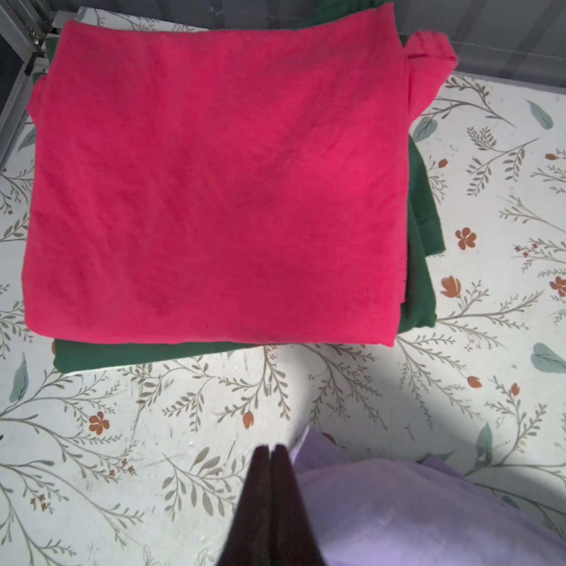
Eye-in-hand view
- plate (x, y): plate not visible
- estimated depth of the dark green folded t-shirt at (134,355): 0.201 metres
- can see the magenta-pink folded t-shirt: yes
